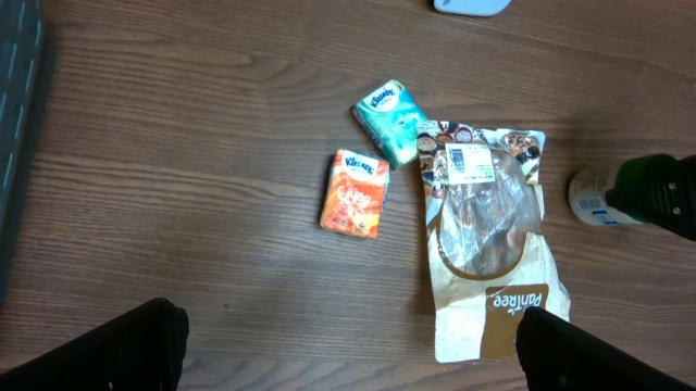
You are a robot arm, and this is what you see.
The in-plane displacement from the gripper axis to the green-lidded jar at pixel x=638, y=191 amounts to 26.6 centimetres to the right and 6.5 centimetres down.
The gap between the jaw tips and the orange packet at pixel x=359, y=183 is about 22.9 centimetres.
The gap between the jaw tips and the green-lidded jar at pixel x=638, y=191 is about 35.1 centimetres.
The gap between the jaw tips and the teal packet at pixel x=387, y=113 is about 27.1 centimetres.
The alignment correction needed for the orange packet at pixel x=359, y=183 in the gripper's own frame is 0.9 centimetres to the right and 5.7 centimetres down.
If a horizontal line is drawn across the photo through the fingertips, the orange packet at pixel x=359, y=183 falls above it.
